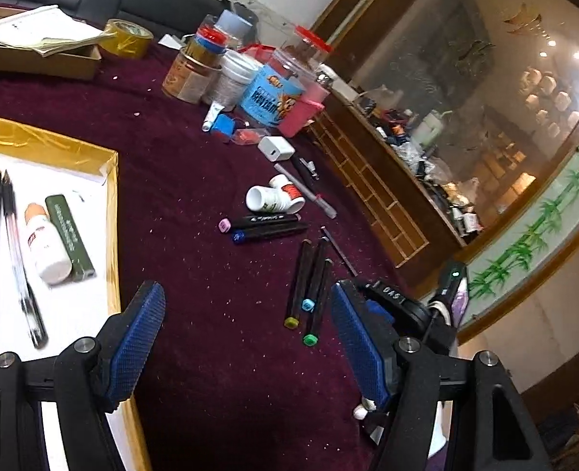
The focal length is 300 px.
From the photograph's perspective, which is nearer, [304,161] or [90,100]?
[90,100]

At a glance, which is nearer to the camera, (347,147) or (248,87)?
(248,87)

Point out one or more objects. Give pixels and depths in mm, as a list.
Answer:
- tray (112,199): 200 mm

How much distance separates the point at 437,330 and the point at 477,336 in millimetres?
877

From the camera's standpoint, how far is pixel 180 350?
0.679 feet

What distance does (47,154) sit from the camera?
0.625ft

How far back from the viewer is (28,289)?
0.464ft

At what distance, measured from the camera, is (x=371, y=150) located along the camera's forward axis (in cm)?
116.4

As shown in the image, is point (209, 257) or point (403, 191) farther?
point (403, 191)

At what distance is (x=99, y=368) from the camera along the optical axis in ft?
0.205

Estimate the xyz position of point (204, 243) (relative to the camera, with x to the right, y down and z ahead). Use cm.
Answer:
(-8.7, 0.9, 29.5)

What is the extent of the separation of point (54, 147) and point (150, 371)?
0.205m

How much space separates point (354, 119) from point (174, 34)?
98.8 centimetres

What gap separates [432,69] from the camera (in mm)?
1148

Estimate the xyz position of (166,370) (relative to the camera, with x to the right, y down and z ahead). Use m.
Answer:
(-0.086, 0.101, 0.189)

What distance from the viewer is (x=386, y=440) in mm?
51

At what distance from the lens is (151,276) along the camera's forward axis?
0.754 feet

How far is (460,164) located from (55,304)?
1.319 meters
